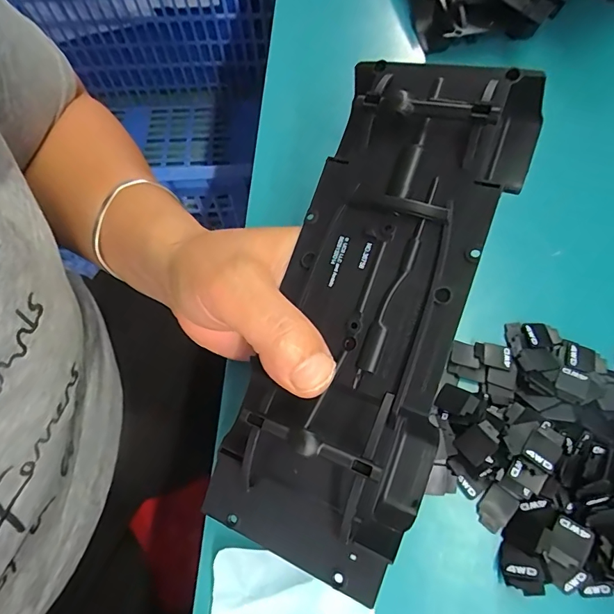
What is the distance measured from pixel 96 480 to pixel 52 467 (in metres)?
0.086

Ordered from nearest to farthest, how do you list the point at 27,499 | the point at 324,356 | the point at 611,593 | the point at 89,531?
1. the point at 324,356
2. the point at 611,593
3. the point at 27,499
4. the point at 89,531

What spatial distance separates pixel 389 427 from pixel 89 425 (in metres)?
0.240

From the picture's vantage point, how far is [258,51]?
1.030m

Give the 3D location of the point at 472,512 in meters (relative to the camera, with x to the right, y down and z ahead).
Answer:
(0.076, 0.094, 0.198)

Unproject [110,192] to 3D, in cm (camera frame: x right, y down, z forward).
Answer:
(-11.1, -6.5, 24.1)

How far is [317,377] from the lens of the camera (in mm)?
145

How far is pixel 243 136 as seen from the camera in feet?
3.925

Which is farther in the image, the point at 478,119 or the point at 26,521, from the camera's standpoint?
the point at 26,521

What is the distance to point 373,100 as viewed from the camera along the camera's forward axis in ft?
0.537

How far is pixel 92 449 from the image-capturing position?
30.2cm

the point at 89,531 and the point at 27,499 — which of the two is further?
the point at 89,531

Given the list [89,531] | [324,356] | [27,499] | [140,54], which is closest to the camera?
[324,356]

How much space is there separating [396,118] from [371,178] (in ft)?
0.076

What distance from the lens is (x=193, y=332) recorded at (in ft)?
0.669

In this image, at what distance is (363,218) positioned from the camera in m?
0.165

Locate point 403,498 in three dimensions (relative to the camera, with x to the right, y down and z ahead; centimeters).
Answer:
(3.5, 7.0, 15.7)

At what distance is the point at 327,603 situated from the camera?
18.2 centimetres

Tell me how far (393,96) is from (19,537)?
0.861 feet

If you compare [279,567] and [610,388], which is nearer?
[279,567]

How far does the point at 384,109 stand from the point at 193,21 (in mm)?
1077

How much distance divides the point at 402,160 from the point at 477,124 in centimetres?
2.8

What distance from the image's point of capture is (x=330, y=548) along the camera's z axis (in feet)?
0.501
